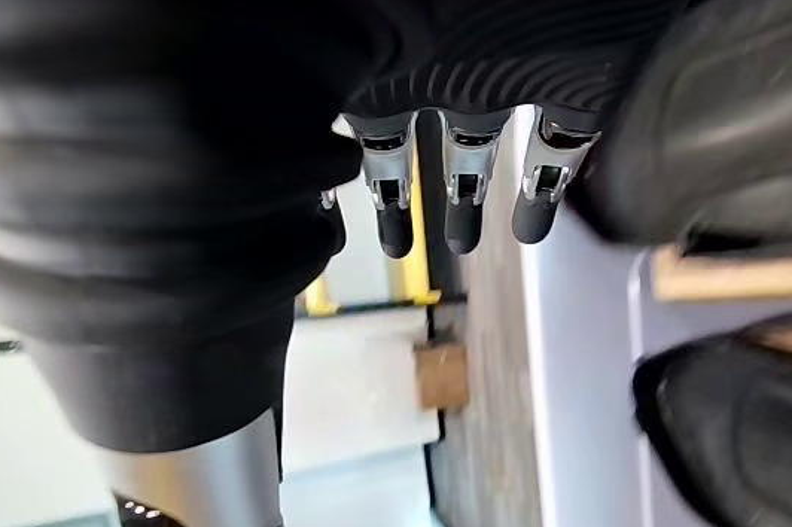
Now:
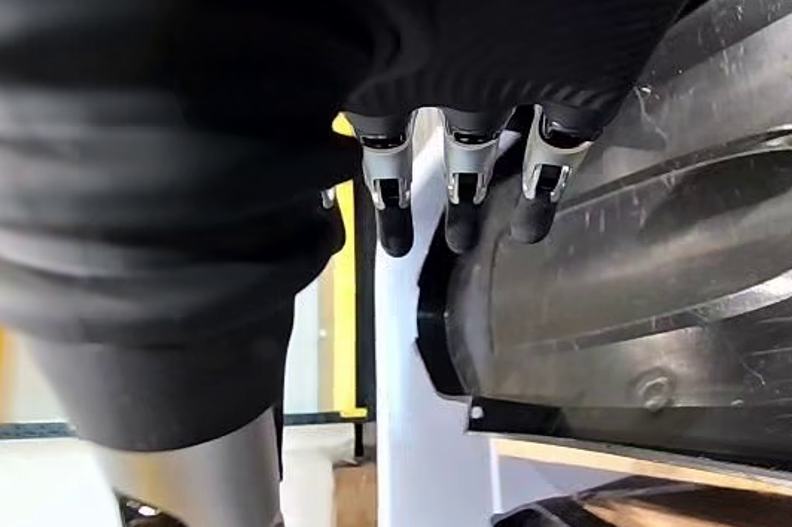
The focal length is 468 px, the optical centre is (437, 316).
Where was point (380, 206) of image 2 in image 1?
on the gripper
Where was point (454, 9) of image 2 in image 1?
on the gripper
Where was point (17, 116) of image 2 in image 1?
on the gripper
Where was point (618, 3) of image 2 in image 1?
on the gripper
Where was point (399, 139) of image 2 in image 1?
on the gripper
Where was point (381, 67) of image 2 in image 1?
on the gripper
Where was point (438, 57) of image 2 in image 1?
on the gripper
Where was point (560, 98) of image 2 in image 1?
on the gripper
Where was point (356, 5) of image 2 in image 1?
on the gripper
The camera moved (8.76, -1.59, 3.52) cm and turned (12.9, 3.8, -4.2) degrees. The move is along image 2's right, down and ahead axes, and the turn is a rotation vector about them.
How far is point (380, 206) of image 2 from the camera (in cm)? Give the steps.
In image 1: it moves with the camera, so can't triangulate
Depth by eye: about 17.7 cm
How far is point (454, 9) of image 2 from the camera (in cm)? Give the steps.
In image 1: it moves with the camera, so can't triangulate
Depth by eye: about 6.2 cm
